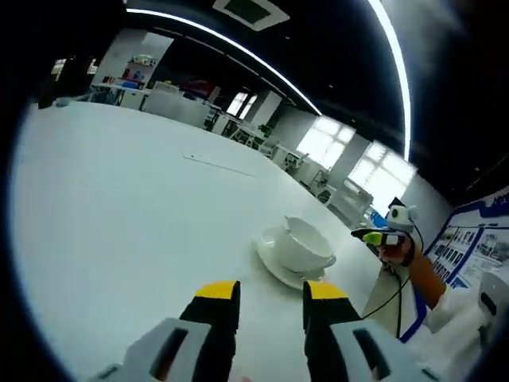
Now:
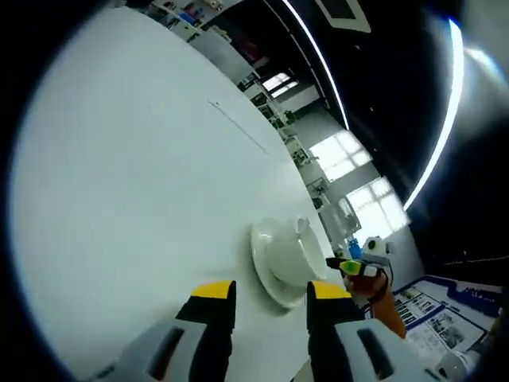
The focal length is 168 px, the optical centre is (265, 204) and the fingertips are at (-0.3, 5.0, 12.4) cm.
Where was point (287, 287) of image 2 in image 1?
[306, 275]
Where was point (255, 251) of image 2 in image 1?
[264, 258]
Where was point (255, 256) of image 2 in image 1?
[265, 261]
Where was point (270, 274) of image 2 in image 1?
[286, 270]
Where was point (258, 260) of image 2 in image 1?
[270, 263]
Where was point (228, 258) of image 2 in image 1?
[242, 269]
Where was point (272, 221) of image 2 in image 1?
[271, 229]
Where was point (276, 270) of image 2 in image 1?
[290, 266]
